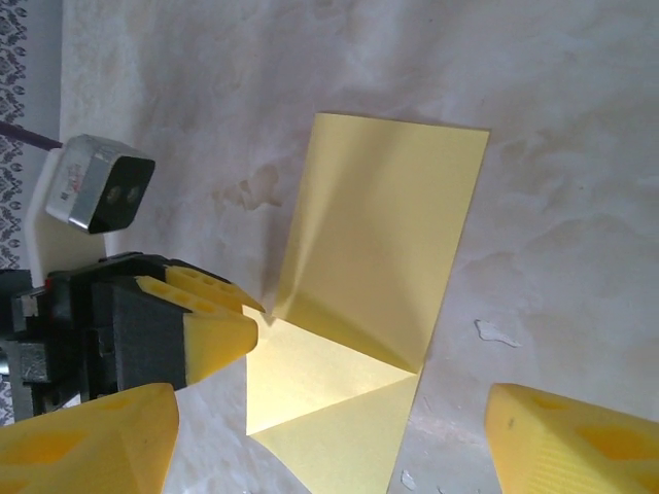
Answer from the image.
tool tip to the paper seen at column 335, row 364:
4.5 in.
